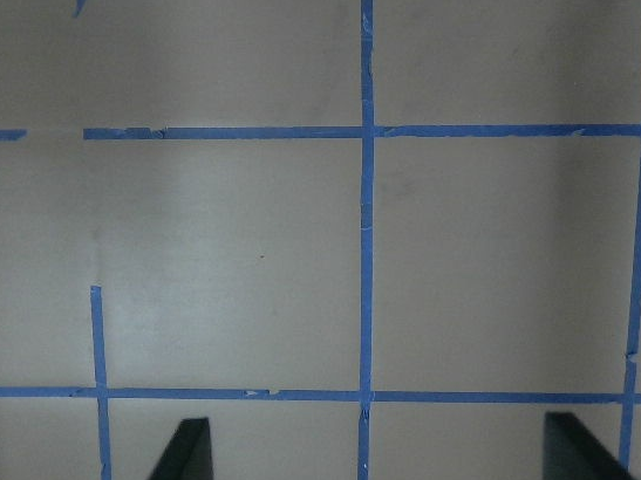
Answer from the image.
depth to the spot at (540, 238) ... 0.469 metres.
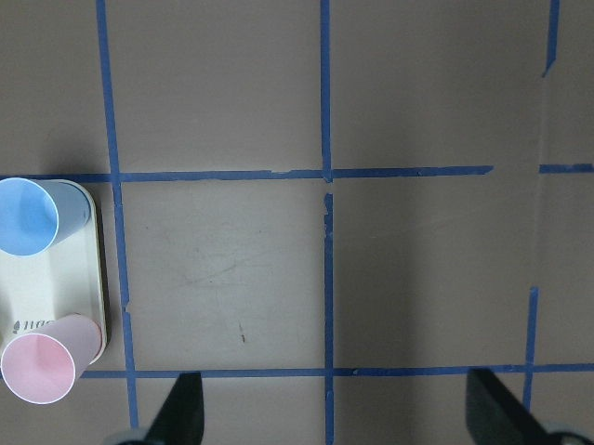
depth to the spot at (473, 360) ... 0.518 metres.
